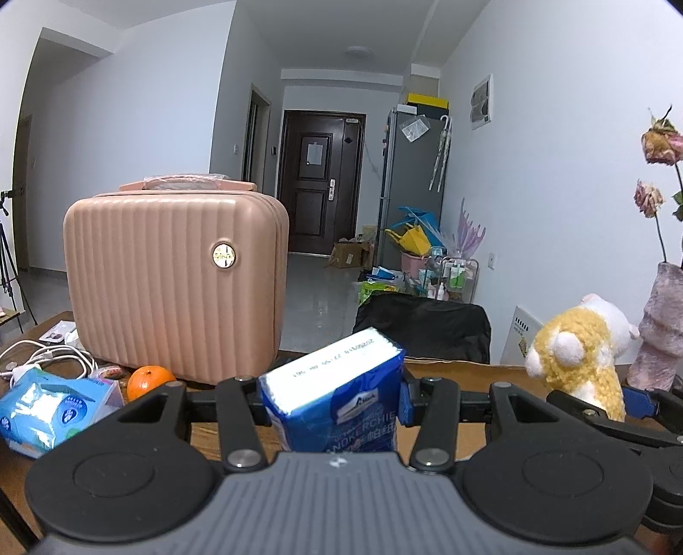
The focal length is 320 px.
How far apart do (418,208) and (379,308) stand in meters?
1.91

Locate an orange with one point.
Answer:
[148, 381]

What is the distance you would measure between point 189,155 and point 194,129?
0.22 metres

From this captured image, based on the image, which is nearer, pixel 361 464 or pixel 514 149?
pixel 361 464

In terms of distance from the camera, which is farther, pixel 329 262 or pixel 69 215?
pixel 329 262

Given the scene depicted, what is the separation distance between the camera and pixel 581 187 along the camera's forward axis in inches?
34.98

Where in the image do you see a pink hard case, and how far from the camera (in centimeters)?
[174,282], 31.9 centimeters

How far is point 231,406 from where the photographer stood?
0.273 feet

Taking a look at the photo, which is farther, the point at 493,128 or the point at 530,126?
the point at 493,128

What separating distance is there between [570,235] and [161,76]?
310.8cm

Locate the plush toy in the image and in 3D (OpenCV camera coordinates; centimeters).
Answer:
(578,363), at (14.4, 5.1, 15.1)

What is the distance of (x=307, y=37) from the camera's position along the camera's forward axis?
276.2 centimetres

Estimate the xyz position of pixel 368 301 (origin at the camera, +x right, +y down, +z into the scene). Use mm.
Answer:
(94, 85, 1133)

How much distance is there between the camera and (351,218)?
15.065 ft

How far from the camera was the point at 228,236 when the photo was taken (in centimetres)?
30.6

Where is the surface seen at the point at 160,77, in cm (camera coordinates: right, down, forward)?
(-157.4, -176.2, 207.9)

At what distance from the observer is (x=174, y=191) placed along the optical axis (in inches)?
13.02

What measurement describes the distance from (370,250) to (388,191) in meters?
1.32

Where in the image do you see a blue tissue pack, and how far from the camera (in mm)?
[337, 398], 98 mm

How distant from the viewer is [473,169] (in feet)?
6.67

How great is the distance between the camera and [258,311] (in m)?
0.34
